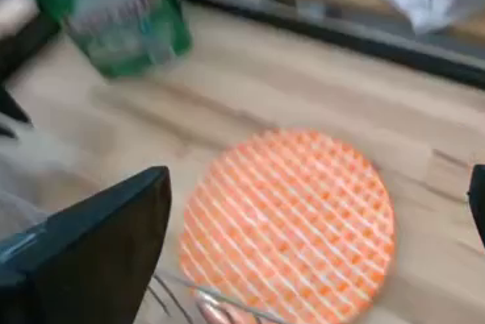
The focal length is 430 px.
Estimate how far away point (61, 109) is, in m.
0.600
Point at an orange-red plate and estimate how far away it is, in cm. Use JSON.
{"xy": [288, 220], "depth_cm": 44.9}
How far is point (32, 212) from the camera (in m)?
0.483
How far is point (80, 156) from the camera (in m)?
0.547
